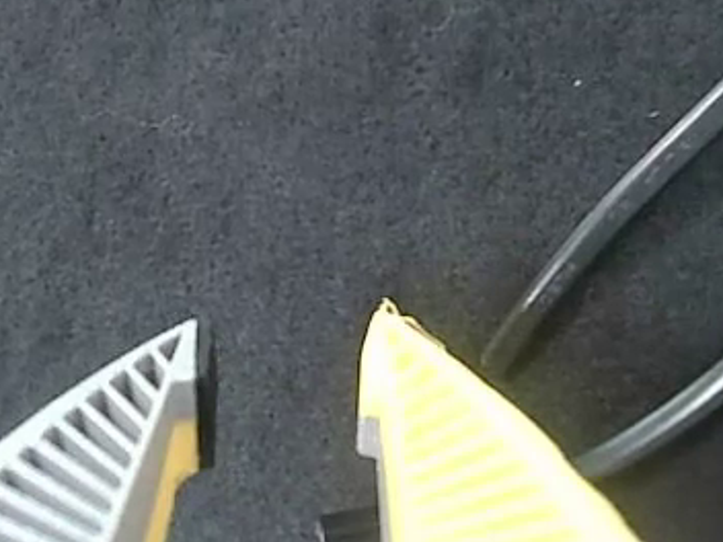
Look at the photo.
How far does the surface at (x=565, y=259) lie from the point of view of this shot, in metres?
approx. 0.146 metres

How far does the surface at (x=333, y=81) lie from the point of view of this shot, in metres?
approx. 0.157 metres

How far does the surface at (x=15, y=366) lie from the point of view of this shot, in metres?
approx. 0.165 metres

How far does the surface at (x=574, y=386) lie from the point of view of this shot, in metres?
approx. 0.144 metres

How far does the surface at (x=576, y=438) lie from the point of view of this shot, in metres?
approx. 0.144 metres

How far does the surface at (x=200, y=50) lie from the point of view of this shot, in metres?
approx. 0.163 metres

